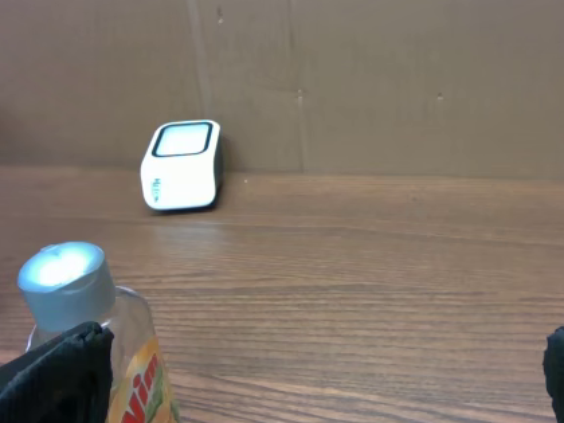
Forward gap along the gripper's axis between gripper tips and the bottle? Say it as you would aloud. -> Six centimetres.
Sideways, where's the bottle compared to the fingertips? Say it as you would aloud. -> Left by ten centimetres.
